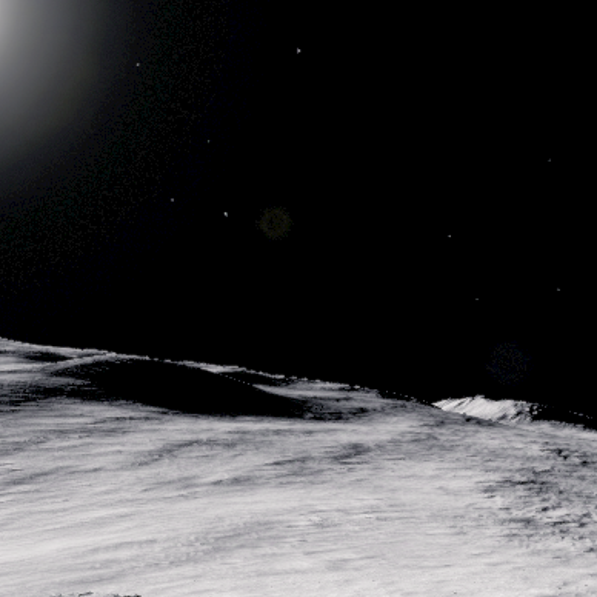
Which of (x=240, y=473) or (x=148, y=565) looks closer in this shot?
(x=148, y=565)

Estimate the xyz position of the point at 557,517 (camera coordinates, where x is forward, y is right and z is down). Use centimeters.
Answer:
(2476, 1403, 1189)

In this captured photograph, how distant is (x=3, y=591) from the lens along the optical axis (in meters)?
14.0

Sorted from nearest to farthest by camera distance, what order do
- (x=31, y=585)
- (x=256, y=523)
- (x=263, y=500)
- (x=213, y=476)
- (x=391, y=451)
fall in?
(x=31, y=585)
(x=256, y=523)
(x=263, y=500)
(x=213, y=476)
(x=391, y=451)

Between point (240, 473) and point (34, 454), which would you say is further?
point (34, 454)

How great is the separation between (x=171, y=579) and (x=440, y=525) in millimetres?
13097

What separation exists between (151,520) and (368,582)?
1746cm

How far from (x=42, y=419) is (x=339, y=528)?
202ft

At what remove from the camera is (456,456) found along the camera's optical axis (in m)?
55.0

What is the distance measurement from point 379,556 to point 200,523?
12.0m

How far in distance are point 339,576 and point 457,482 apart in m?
30.3

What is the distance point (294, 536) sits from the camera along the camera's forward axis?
19897 millimetres

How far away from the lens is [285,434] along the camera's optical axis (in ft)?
220

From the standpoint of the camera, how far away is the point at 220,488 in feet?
116

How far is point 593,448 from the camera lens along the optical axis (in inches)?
2850

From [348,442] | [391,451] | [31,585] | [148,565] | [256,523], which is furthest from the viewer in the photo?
[348,442]

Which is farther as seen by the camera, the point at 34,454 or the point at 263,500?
the point at 34,454

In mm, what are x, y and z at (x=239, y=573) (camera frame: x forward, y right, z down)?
(13618, -1385, 7294)

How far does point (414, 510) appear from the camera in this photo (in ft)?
86.8

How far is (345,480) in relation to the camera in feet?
125

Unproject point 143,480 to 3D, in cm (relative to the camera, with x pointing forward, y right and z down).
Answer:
(3915, -1086, 1360)

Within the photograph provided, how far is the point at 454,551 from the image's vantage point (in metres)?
15.3

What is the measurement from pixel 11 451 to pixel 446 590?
5247 centimetres
